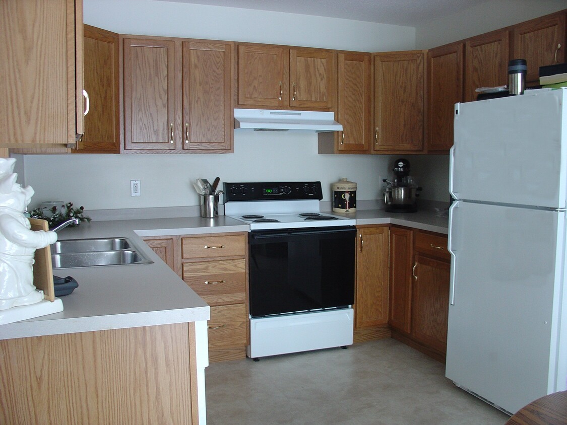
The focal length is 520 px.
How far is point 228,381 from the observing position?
3.15 m

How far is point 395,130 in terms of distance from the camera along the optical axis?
3.95 m

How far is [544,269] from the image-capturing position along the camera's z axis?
2355 mm

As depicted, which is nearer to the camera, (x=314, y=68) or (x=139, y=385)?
(x=139, y=385)

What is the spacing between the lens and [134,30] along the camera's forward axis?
3.60 m

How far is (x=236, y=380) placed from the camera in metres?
3.16

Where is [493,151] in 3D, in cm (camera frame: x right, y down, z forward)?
(105, -31, 261)

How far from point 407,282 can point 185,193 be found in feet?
5.65

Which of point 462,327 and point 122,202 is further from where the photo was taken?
point 122,202

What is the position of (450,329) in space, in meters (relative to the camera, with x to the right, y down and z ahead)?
(0.95, 0.66, 2.97)

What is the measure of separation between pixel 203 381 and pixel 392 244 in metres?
2.47

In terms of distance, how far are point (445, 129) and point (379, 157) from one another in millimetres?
791

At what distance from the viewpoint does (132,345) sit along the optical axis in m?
1.46

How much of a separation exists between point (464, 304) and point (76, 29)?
236cm

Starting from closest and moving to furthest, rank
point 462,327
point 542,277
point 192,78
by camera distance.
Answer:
1. point 542,277
2. point 462,327
3. point 192,78

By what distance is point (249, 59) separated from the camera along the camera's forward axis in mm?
3629

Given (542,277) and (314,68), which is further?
(314,68)

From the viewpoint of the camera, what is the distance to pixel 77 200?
3.57 metres

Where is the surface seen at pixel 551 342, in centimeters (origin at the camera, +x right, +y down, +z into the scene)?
(120, 58, 234)

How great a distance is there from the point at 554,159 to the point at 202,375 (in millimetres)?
1757

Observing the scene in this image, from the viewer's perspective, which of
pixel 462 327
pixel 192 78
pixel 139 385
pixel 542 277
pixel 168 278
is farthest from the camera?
pixel 192 78

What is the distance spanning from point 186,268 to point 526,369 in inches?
78.4

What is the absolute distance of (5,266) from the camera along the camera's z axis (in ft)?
4.25
